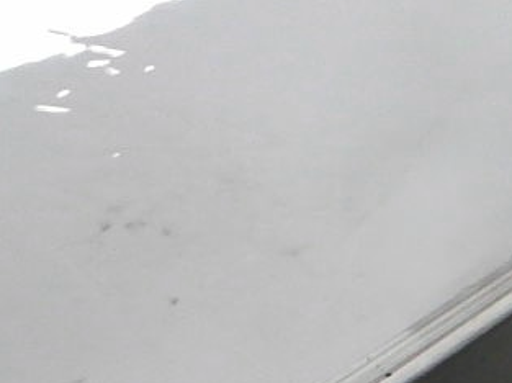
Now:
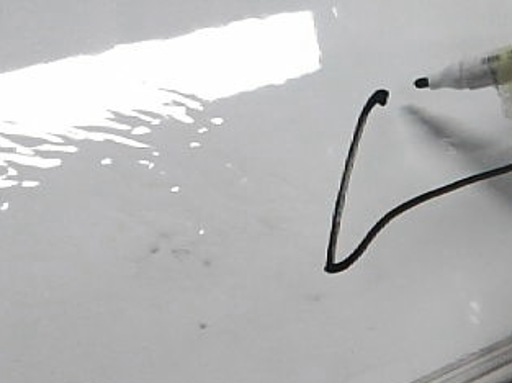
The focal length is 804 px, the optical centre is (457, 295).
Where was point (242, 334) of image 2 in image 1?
[218, 305]
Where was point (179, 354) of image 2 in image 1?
[151, 338]
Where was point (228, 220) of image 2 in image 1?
[181, 180]
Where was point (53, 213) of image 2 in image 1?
out of view
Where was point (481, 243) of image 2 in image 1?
[467, 161]
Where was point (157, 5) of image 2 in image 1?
out of view
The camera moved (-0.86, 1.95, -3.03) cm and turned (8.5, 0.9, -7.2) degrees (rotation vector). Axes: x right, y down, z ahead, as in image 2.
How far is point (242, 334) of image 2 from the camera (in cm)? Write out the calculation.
Same point in image 1: (218, 305)
Lens distortion: small
With the camera's turn undone = (218, 305) rotated by (-8.5, -0.9, 7.2) degrees = (195, 394)
Parallax in y = 394 - 334 = 60 px
Pixels from centre = 394 - 295 = 99 px
Depth = (focal length × move down - pixels from centre × move ahead) / parallax = (804 × 1.95 - 99 × (-3.03)) / 60 = (1567.8 - (-299.97)) / 60 = 1867.77 / 60 = 31.1 cm
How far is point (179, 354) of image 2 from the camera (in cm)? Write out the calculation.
Same point in image 1: (151, 338)
Lens distortion: small
With the camera's turn undone = (151, 338) rotated by (-8.5, -0.9, 7.2) degrees = (121, 419)
Parallax in y = 419 - 354 = 65 px
Pixels from centre = 419 - 295 = 124 px
Depth = (focal length × move down - pixels from centre × move ahead) / parallax = (804 × 1.95 - 124 × (-3.03)) / 65 = (1567.8 - (-375.72)) / 65 = 1943.52 / 65 = 29.9 cm
